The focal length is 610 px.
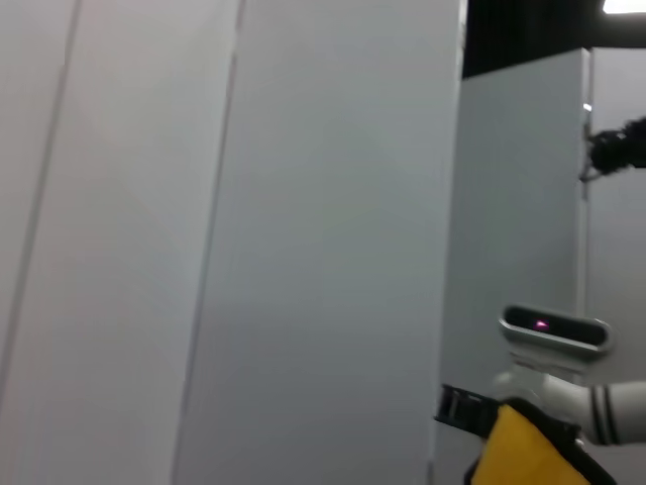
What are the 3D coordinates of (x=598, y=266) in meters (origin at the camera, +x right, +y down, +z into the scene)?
(0.597, 0.044, 1.316)

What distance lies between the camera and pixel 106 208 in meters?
0.735

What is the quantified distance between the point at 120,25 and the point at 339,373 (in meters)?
0.554

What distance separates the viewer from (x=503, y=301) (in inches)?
55.87

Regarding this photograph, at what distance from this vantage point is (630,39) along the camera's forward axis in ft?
12.892

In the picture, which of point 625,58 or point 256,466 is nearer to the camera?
point 256,466

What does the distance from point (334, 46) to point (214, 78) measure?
8.06 inches

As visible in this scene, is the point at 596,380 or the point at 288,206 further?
the point at 596,380

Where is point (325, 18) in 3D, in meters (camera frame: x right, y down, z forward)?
(0.015, -0.378, 1.031)

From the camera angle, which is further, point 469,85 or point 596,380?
point 469,85

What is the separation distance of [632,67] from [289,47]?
821 millimetres

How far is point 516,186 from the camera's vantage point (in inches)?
57.25

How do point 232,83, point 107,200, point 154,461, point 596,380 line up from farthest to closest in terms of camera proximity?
1. point 596,380
2. point 232,83
3. point 154,461
4. point 107,200

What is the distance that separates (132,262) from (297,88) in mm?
410

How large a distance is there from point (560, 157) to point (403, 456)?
83.7 cm

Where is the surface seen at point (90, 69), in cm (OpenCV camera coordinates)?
(-25.2, -19.7, 69.3)

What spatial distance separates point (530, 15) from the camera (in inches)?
146.99

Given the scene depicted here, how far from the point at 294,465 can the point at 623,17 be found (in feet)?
12.581

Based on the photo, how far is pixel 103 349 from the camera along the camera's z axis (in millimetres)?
749

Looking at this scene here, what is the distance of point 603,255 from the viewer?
1316 millimetres

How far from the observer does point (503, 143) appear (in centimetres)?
150.3

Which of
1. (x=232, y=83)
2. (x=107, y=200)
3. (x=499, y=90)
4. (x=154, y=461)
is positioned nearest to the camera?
(x=107, y=200)

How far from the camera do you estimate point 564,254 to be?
1349 millimetres
